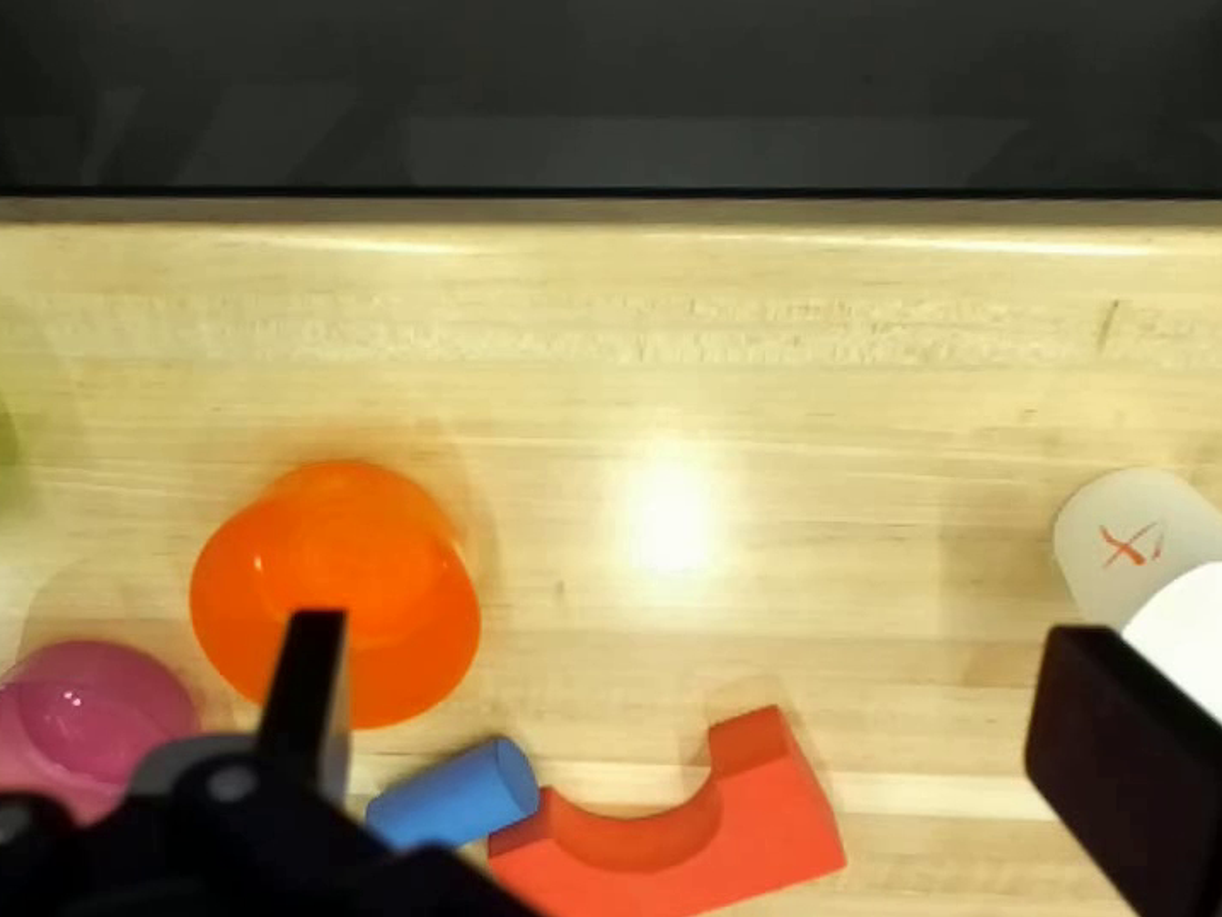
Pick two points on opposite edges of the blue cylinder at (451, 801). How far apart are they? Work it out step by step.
True size ≈ 3.7 cm
Edges: (436, 766), (469, 841)
Size in the image = √((469 - 436)² + (841 - 766)²) = 82 px
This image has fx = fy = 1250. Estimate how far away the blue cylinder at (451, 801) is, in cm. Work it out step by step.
Depth = focal length × true size / size in the image = 1250 × 3.7 / 82 = 56.4 cm
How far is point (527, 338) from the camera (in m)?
0.485
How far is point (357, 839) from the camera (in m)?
0.104
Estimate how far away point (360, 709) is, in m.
0.534
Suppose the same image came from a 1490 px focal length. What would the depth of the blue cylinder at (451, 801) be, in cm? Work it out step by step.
Depth = focal length × true size / size in the image = 1490 × 3.7 / 82 = 67.2 cm
